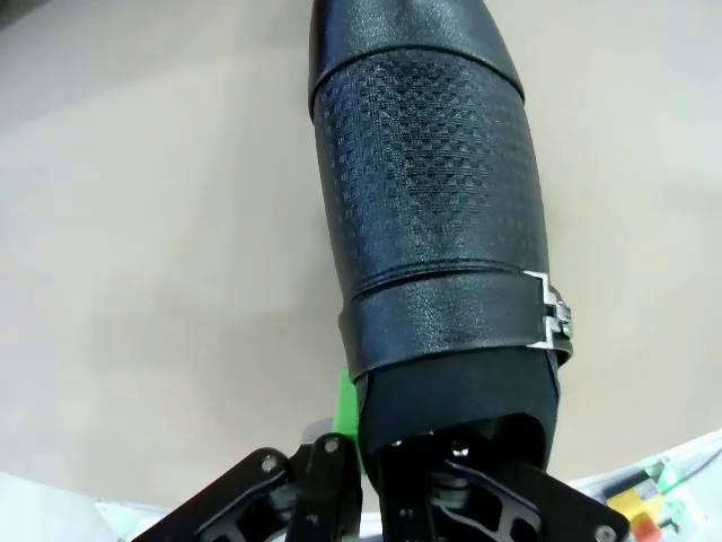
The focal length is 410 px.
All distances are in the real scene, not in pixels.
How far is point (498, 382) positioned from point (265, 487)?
0.066 m

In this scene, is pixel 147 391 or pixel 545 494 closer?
pixel 545 494

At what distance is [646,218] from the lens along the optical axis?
18.2 cm

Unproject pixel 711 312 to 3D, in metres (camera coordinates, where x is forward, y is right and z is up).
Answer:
(0.202, 0.232, -0.023)

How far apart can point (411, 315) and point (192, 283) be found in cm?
13.0

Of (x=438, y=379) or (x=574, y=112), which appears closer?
(x=438, y=379)

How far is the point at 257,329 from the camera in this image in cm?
20.2

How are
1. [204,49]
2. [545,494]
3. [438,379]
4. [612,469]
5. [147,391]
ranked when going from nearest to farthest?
[545,494] < [438,379] < [204,49] < [147,391] < [612,469]

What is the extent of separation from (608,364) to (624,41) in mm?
182

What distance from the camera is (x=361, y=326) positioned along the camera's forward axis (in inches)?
4.42

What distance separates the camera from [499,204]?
0.386ft

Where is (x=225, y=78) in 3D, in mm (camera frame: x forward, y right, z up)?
(160, -61, 88)

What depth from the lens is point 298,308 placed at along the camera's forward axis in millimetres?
198

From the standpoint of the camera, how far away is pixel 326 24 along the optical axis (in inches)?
5.05

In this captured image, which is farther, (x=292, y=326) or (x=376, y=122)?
(x=292, y=326)

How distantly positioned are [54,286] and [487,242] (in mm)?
232

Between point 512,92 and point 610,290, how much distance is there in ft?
0.418

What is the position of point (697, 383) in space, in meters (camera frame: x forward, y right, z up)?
(0.222, 0.246, -0.078)

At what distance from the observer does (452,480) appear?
9.3cm

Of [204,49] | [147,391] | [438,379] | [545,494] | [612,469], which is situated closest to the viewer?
[545,494]

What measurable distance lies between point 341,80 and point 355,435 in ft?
0.366

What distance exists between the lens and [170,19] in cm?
14.8

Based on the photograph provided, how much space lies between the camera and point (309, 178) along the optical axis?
0.579 feet
